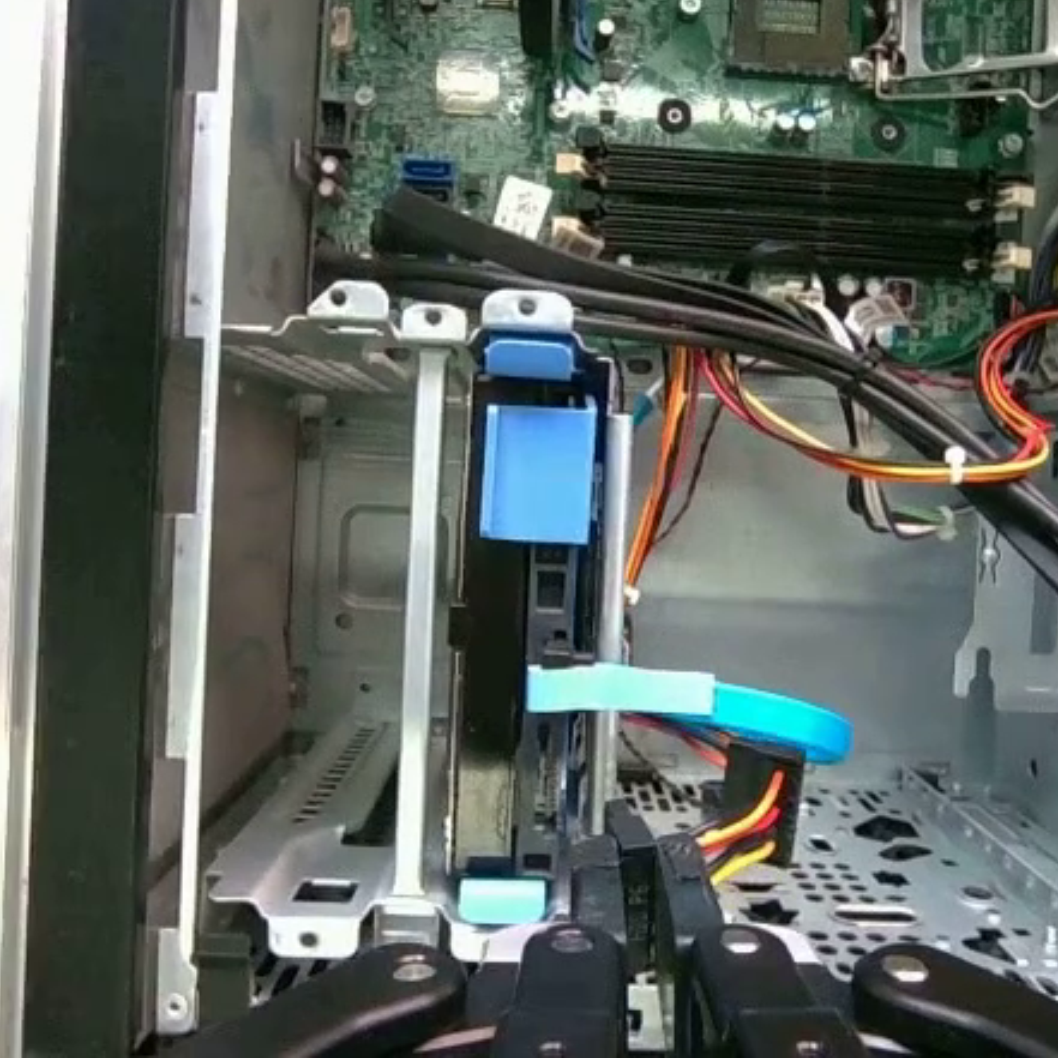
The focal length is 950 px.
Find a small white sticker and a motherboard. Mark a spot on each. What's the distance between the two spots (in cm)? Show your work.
Small white sticker: pixel (524, 200), depth ≈ 25.3 cm
Motherboard: pixel (629, 85), depth ≈ 32.3 cm
Offset in the image plane ≈ 6.9 cm
Depth offset = 32.3 - 25.3 = 7.0 cm
Straight-line distance = √(offset in the image plane² + depth offset²) = √(6.9² + 7.0²) = 9.8 cm
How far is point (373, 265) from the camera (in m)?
0.272
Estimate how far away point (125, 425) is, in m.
0.163
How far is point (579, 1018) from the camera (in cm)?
9.3
